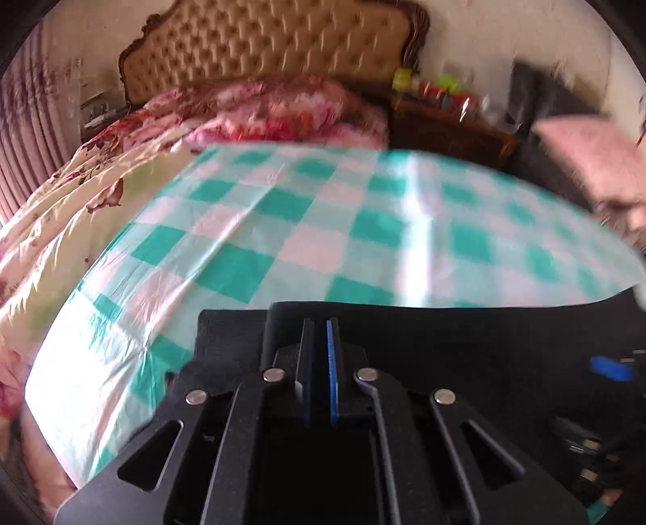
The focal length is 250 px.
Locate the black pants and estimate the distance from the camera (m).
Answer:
(464, 343), 0.144 m

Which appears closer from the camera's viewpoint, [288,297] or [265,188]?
[288,297]

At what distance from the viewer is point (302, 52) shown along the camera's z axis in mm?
949

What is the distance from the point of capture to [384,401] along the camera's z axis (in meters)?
0.07

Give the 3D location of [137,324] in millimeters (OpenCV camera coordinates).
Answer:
(-151, 48, 158)

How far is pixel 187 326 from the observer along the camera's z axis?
0.16 m

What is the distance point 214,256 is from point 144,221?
133mm

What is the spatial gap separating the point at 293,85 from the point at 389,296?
99.0cm

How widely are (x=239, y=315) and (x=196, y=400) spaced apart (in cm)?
10.2

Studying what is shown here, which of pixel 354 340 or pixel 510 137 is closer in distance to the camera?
pixel 354 340

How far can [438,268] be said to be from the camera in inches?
8.11

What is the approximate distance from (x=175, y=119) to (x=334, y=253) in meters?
0.90

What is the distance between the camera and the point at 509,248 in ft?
0.72

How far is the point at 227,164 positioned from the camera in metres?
0.33

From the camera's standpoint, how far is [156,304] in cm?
17.2

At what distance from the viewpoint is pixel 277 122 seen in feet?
1.81

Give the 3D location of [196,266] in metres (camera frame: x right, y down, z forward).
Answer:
(-0.110, 0.001, 0.199)
